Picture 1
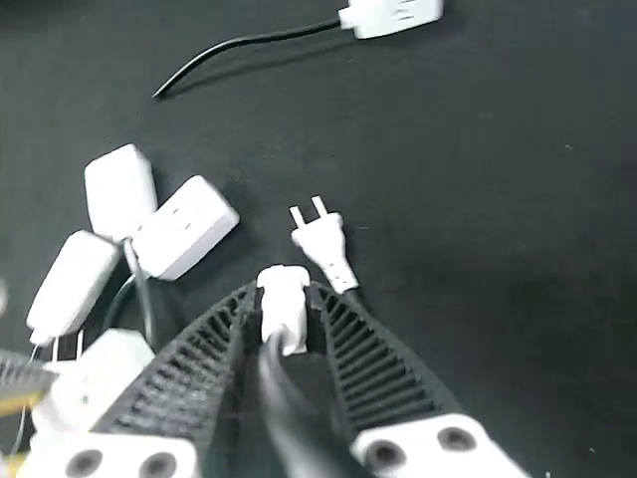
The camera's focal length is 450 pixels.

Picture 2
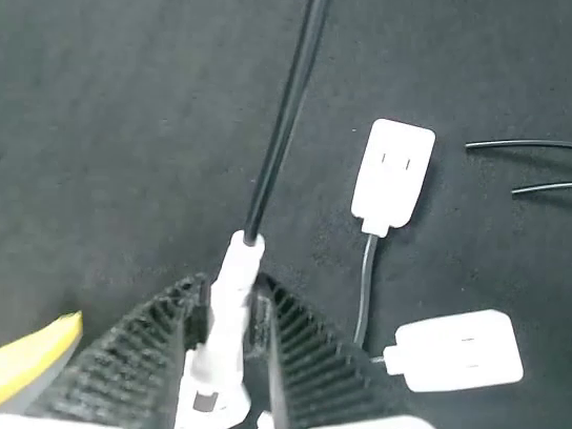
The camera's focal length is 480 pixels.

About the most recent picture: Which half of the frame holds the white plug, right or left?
Right
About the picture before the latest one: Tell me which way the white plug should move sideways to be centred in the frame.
Right
